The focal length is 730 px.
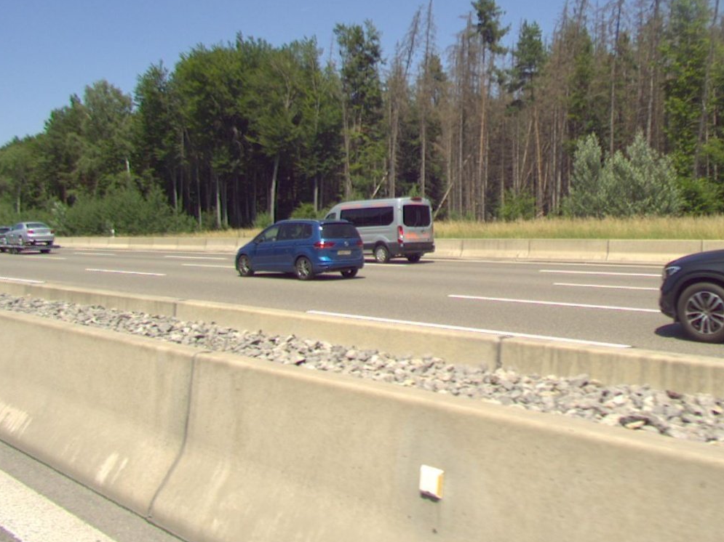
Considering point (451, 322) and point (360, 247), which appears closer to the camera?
point (451, 322)

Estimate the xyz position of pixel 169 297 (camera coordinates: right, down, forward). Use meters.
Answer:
(-4.14, 0.53, 16.48)

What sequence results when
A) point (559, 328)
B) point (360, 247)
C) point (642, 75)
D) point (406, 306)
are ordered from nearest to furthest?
point (559, 328)
point (406, 306)
point (360, 247)
point (642, 75)

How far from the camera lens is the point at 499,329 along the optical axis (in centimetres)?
996

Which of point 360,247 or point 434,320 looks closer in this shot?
point 434,320

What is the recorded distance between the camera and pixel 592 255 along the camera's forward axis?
26.1 metres

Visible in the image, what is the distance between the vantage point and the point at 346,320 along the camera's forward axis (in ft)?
37.9

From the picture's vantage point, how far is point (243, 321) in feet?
38.4

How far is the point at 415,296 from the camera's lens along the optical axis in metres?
15.1

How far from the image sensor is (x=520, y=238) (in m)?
33.4

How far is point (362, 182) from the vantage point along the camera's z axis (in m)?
77.5

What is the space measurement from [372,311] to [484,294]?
340 cm

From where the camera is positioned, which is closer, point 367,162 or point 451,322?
point 451,322

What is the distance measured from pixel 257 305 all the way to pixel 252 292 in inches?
119

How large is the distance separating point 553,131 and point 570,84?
10263mm

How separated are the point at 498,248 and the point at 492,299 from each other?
51.7 feet

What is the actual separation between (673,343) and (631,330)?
1143 millimetres

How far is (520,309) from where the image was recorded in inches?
489

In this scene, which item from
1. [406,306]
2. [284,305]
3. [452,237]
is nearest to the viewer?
[406,306]

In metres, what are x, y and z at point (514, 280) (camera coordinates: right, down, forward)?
(4.06, 0.26, 19.04)

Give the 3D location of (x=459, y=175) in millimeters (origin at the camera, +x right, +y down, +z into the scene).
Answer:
(9502, -8971, 69431)

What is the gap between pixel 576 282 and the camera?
18107 mm

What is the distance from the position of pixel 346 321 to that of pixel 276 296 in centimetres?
486
